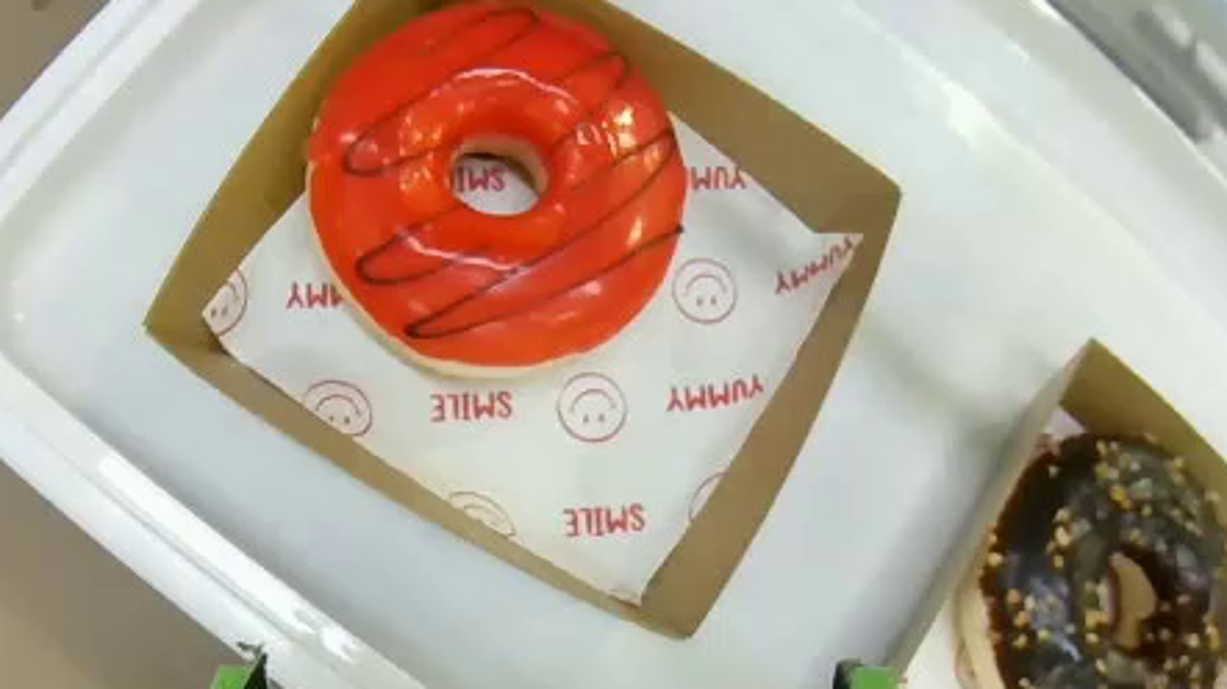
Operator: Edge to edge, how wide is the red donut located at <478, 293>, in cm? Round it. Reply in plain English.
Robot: Around 9cm, I'd say.
